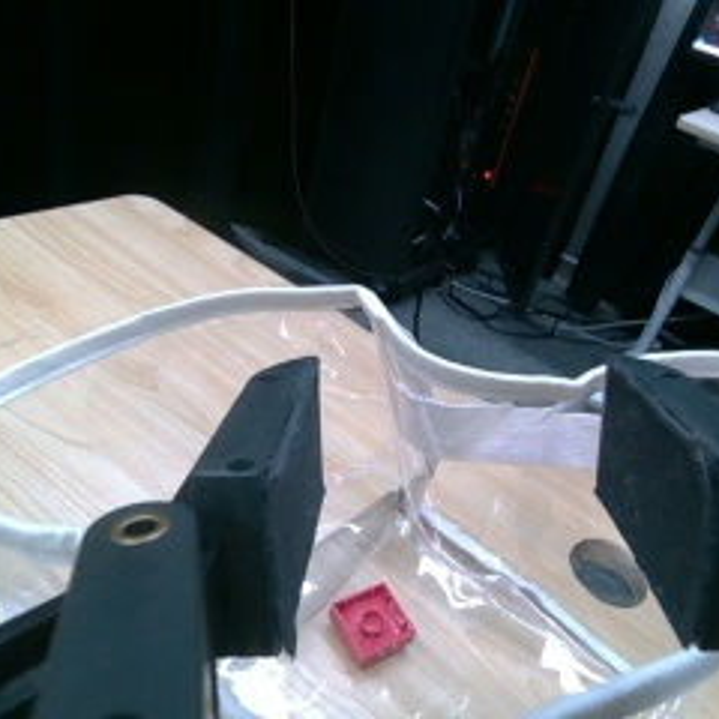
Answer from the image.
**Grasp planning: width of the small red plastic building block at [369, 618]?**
roughly 3.2 centimeters

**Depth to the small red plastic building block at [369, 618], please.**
roughly 31.9 centimeters

